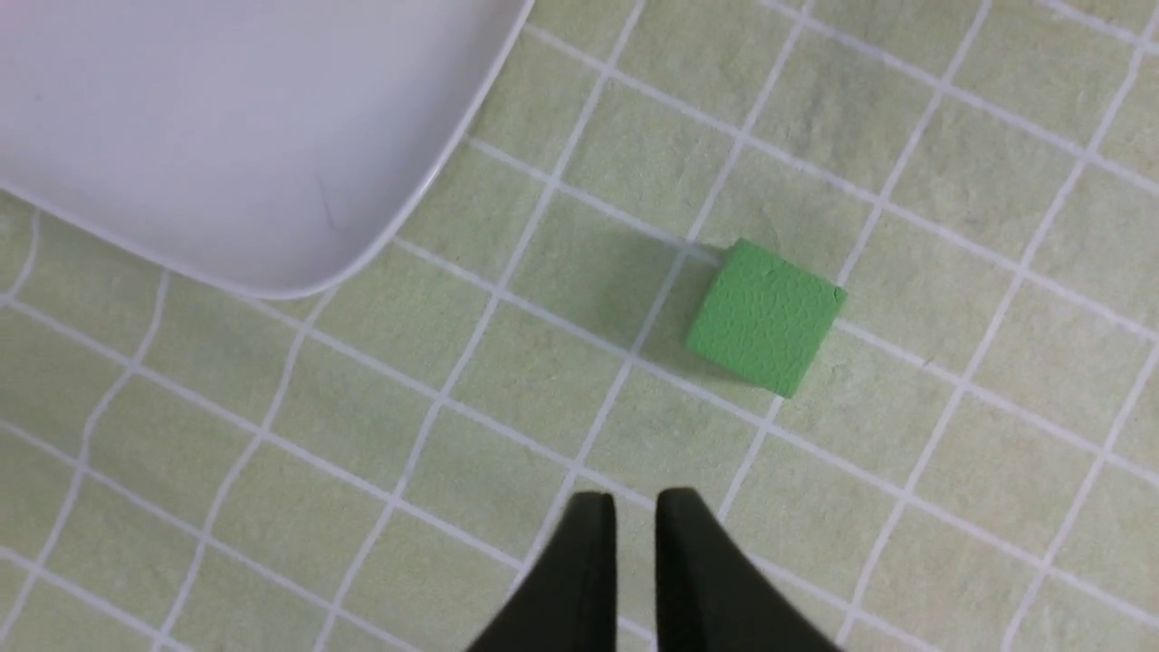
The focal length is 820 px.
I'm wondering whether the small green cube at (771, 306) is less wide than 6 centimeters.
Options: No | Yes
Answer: Yes
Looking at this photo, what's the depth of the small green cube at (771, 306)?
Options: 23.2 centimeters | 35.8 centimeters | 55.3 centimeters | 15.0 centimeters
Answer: 23.2 centimeters
